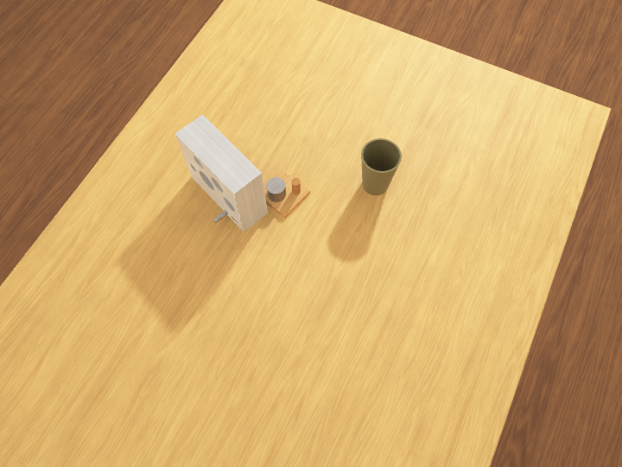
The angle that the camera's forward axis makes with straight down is 25°.
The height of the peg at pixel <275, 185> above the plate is 3 cm.
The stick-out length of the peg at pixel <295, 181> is 3 cm.
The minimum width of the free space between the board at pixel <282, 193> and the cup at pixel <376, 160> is 9 cm.
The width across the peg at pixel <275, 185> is 3 cm.
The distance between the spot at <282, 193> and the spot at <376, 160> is 17 cm.
